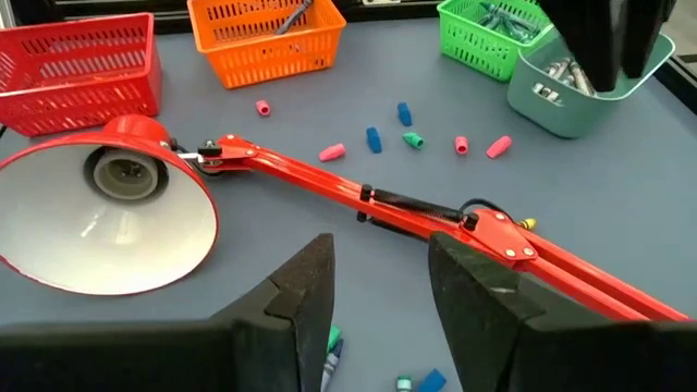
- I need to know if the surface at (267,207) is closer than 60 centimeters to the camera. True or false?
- True.
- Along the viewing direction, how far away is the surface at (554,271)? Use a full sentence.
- From the viewpoint of this photo, the surface at (554,271) is 23 centimeters away.
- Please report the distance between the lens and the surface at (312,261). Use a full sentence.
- The surface at (312,261) has a depth from the camera of 8 centimeters.
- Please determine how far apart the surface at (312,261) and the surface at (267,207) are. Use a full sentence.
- Taking depth into account, the surface at (312,261) and the surface at (267,207) are 22 centimeters apart.
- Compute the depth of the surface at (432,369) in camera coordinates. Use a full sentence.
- In camera coordinates, the surface at (432,369) has a depth of 23 centimeters.
